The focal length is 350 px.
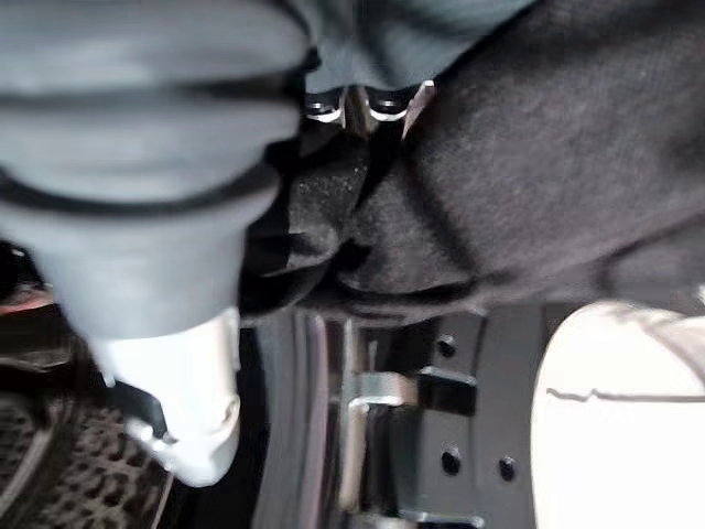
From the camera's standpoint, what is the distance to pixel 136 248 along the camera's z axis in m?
0.054

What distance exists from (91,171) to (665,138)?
0.355 ft

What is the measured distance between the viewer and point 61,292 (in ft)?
0.200

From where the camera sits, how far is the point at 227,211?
5.9 centimetres

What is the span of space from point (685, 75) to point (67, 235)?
0.387 ft

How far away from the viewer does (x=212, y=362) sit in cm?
7.6

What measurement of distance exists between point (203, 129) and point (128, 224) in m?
0.018

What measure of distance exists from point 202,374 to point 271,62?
0.202ft

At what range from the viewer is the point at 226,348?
7.7 cm

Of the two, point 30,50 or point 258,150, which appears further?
point 258,150

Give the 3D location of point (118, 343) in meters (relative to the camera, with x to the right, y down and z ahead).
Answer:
(-0.042, 0.012, 0.067)

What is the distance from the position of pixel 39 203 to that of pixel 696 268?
146 millimetres

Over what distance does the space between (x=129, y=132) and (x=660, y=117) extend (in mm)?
100

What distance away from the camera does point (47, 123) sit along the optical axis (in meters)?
0.044

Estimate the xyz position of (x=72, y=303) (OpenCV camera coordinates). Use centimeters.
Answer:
(-4.7, 0.4, 6.2)

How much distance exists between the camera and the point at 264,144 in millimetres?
61

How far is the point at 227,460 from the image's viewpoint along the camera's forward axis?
97 millimetres

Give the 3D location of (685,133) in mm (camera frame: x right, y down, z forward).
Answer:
(75, -31, 73)

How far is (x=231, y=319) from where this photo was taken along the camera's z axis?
0.076 metres
